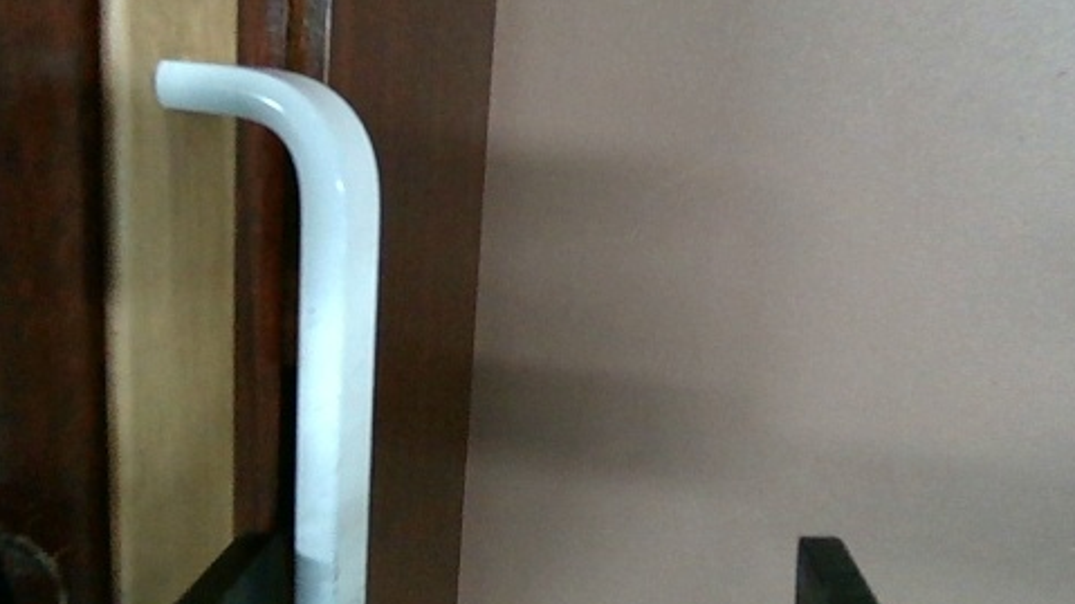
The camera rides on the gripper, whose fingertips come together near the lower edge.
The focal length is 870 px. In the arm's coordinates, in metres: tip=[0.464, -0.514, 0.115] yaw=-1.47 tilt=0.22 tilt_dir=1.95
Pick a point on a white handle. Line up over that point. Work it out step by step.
White handle: at (326, 140)
Where the gripper would land: (645, 384)
Gap right in the picture ≈ -0.022 m
Gap up in the picture ≈ 0.085 m
Picture right, in the arm's axes = (cos(yaw), sin(yaw)) = (cos(-1.47), sin(-1.47)) = (0.101, -0.995)
Picture up, in the arm's axes = (-sin(yaw), cos(yaw)) = (0.995, 0.101)
Move = gap right × picture right + gap up × picture up = -0.022 × (0.101, -0.995) + 0.085 × (0.995, 0.101) = (0.082, 0.030) m
Goal = tip + move = (0.464, -0.514) + (0.082, 0.030) = (0.546, -0.484) m
Distance to move = √(0.082² + 0.030²) = 0.087 m
Lined up to begin with (within 0.02 m)? 0.087 ≥ 0.02, so no
